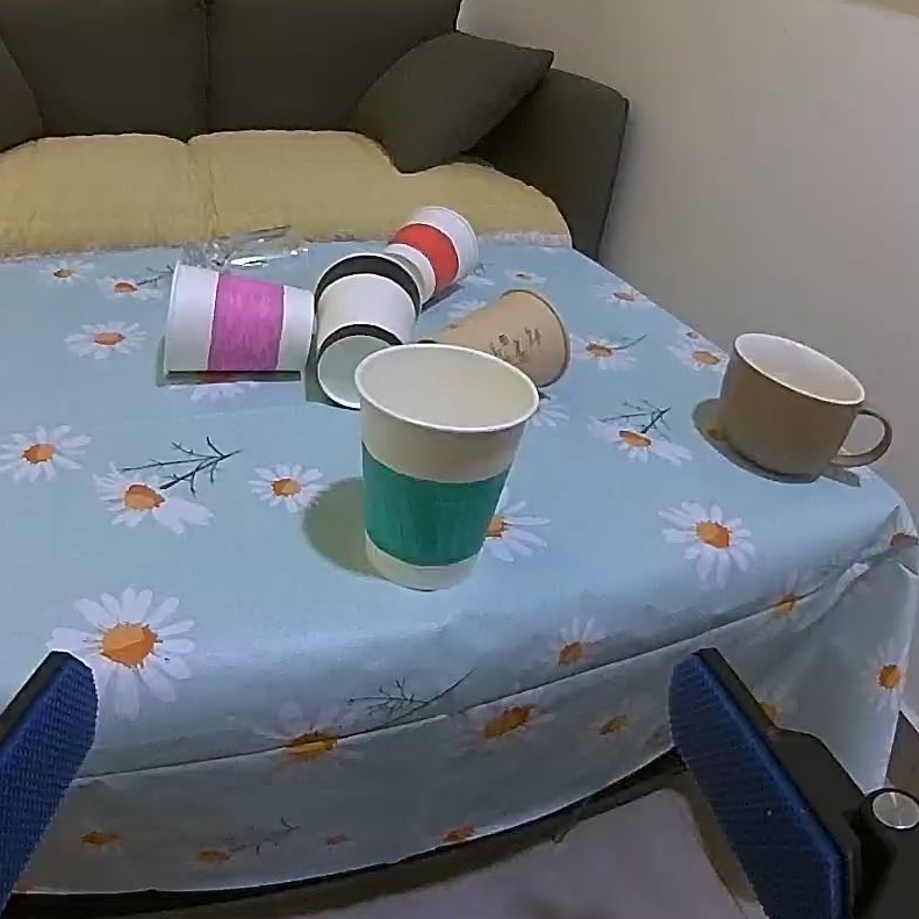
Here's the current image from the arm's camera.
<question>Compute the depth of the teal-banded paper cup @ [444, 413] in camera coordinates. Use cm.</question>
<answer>Close to 28.4 cm.</answer>
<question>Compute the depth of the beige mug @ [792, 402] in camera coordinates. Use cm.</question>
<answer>Close to 39.8 cm.</answer>
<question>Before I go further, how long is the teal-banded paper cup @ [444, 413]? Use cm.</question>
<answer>10.7 cm or so.</answer>
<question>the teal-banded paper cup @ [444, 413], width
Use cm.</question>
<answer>Looks like 6.0 cm.</answer>
